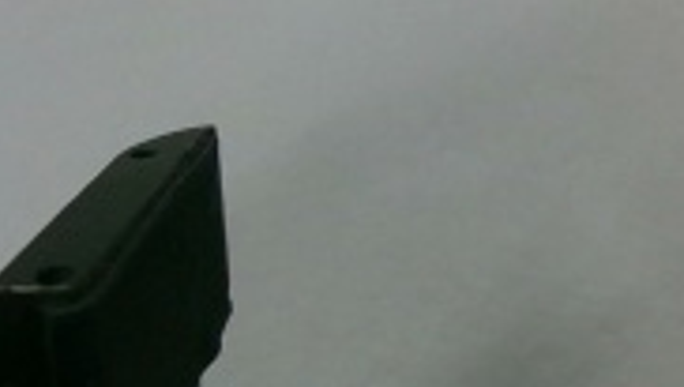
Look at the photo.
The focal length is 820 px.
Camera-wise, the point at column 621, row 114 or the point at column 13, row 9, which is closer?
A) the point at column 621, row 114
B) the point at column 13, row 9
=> A
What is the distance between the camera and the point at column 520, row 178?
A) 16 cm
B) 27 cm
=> A
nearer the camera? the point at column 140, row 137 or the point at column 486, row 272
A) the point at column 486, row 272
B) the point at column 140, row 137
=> A
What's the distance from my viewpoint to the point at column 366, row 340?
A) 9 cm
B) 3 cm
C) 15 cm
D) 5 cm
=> C
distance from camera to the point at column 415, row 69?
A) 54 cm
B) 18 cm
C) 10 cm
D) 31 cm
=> B
